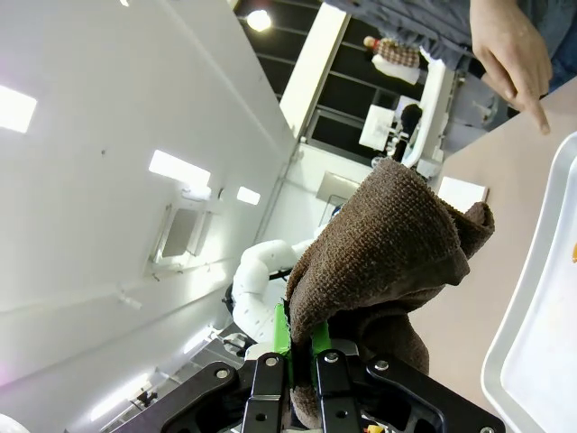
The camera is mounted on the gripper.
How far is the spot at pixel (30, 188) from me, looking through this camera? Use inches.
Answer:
About 54.7 in
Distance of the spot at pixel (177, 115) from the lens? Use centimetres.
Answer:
About 247.8 cm
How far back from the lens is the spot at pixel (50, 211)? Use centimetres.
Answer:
About 158.9 cm
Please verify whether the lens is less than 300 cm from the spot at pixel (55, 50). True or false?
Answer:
True
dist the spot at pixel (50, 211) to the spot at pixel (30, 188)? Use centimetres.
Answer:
About 23.3 cm
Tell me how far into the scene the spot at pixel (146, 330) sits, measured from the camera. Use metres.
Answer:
About 3.164 m
